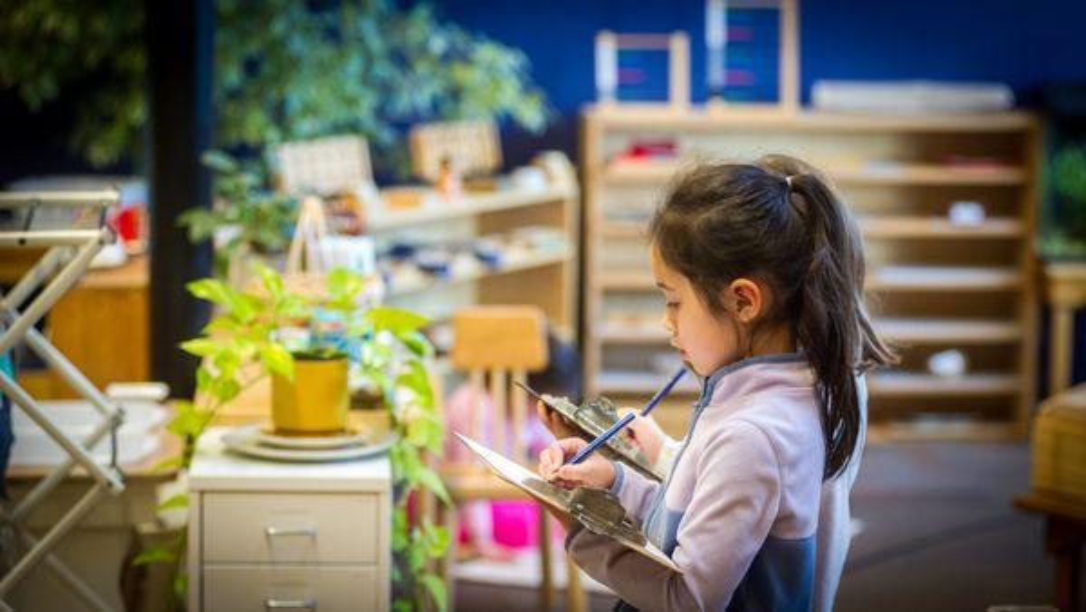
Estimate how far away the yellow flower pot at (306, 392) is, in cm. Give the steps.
Edge pixels: (270, 396), (349, 396)
True size ≈ 14.7 cm
Size in the image = 349 - 270 = 79 px
Focal length ≈ 1620 px
Depth = focal length · true size / size in the image = 1620 · 14.7 / 79 = 301.4 cm
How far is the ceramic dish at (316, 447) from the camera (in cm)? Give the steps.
Edge pixels: (221, 441), (390, 447)
True size ≈ 31.5 cm
Size in the image = √((390 - 221)² + (447 - 441)²) = 169 px
Depth = focal length · true size / size in the image = 1620 · 31.5 / 169 = 302.0 cm
